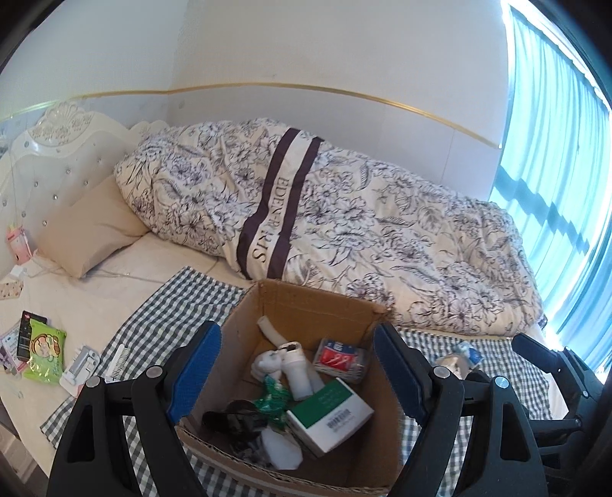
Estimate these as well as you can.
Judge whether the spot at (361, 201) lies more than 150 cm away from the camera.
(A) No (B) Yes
(A)
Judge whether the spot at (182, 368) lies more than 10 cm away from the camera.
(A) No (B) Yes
(A)
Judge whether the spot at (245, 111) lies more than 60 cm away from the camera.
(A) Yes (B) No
(A)
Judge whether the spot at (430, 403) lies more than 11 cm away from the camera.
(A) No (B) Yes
(A)
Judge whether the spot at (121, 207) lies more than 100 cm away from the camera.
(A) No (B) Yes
(A)
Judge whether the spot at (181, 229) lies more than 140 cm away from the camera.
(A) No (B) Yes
(A)
